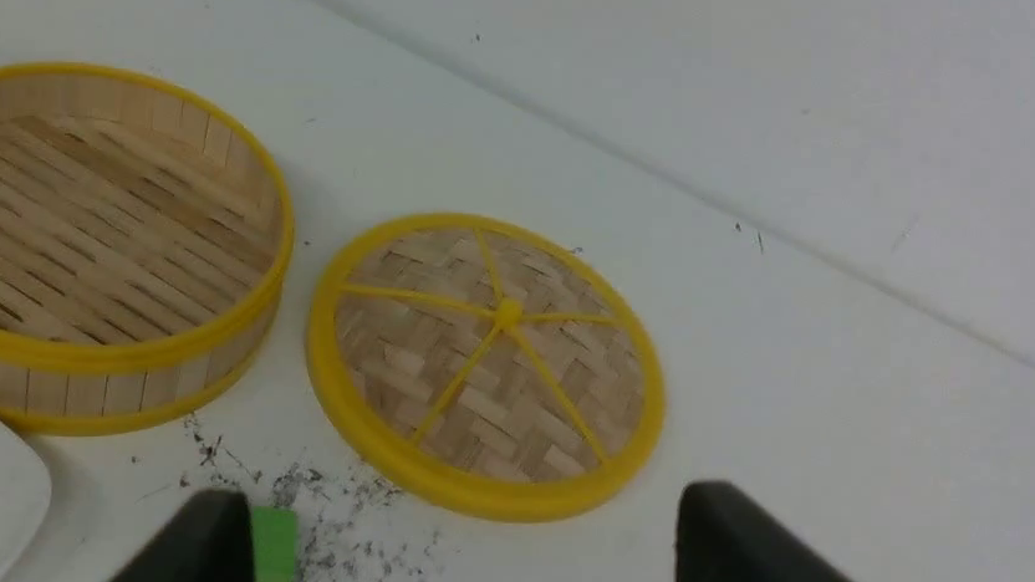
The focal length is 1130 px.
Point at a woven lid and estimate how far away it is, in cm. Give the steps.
Position in the image: (484, 361)
Endpoints: (321, 282), (648, 453)
Size in pixels = sqrt((648 - 321)^2 + (453 - 282)^2) = 369 px
Actual size ≈ 21.1 cm
Distance = focal length * actual size / size in pixels = 1130 * 21.1 / 369 = 64.6 cm
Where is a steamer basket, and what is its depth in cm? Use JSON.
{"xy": [75, 215], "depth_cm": 64.3}
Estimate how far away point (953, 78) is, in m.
0.717
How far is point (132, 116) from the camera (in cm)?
68.4
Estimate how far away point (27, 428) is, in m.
0.568
